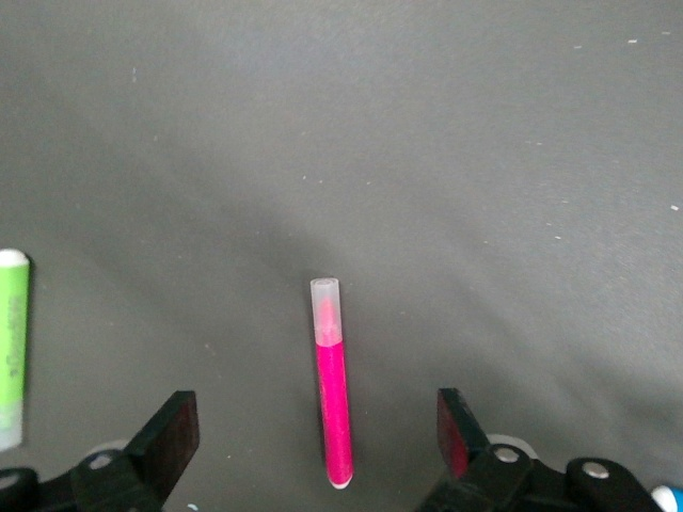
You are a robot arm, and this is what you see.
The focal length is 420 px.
[request] Find the green pen and give the pixel.
[reply] (11, 347)
[request] Point to the pink marker, then give the depth in mm.
[reply] (331, 397), 234 millimetres
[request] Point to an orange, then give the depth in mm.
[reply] not visible
